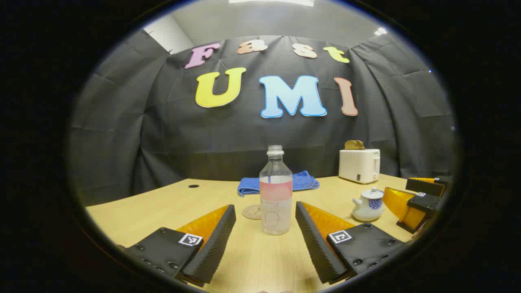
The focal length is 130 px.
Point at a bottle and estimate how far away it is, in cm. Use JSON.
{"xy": [275, 176], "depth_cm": 21.5}
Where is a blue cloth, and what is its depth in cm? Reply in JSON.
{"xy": [304, 182], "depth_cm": 54.1}
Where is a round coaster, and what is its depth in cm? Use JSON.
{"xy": [250, 212], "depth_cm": 33.4}
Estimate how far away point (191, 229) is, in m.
0.08
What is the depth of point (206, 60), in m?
0.75
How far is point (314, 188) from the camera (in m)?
0.51
